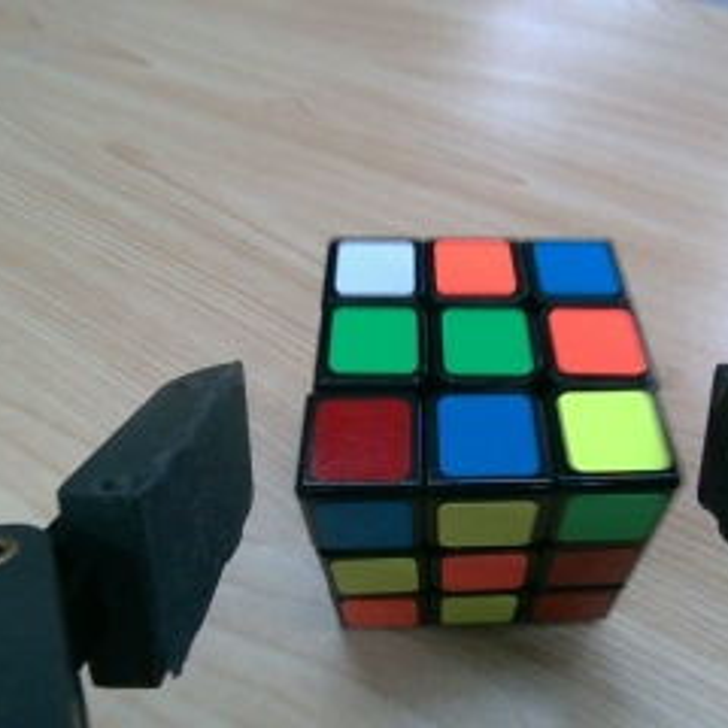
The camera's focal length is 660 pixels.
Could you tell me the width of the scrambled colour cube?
The width across the scrambled colour cube works out to 5.2 cm.
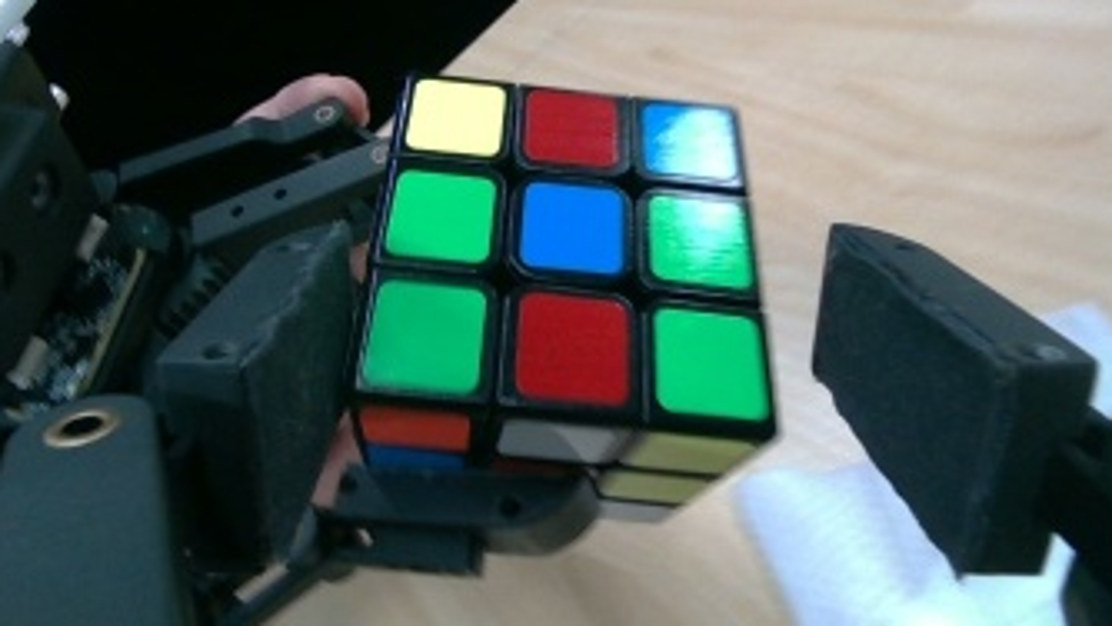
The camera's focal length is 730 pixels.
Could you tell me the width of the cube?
The width across the cube works out to 5.5 cm.
